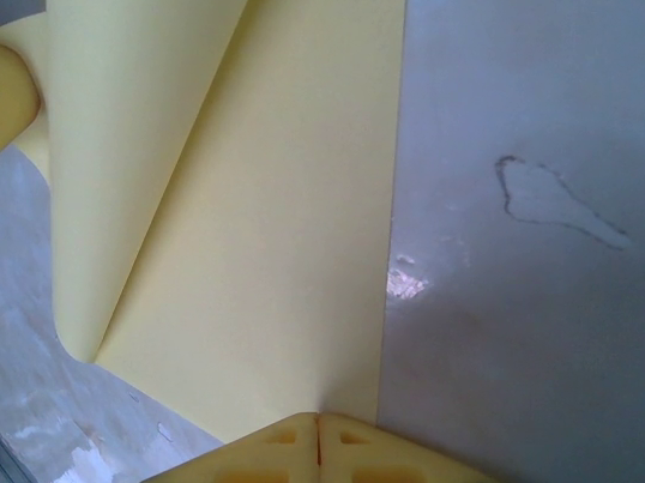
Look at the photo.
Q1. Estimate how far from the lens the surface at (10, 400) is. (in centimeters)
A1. 24.2 centimeters

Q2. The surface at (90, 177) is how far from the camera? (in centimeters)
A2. 8.8 centimeters

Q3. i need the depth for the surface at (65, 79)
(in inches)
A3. 3.1 inches

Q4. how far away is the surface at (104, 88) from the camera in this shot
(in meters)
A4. 0.075 meters

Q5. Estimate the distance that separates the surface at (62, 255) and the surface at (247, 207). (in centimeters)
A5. 5.1 centimeters

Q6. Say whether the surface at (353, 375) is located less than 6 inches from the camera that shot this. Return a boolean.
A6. true

